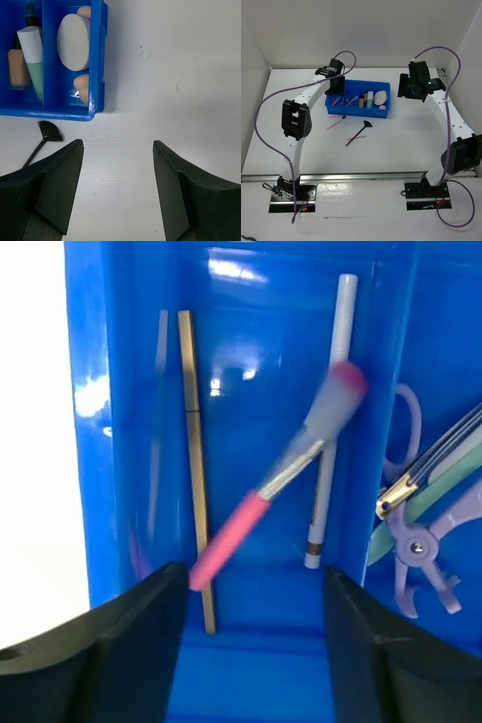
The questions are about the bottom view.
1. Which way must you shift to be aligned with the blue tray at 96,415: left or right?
left
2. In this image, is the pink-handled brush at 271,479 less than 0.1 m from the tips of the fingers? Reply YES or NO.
YES
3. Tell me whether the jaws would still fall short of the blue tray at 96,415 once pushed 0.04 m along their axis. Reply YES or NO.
NO
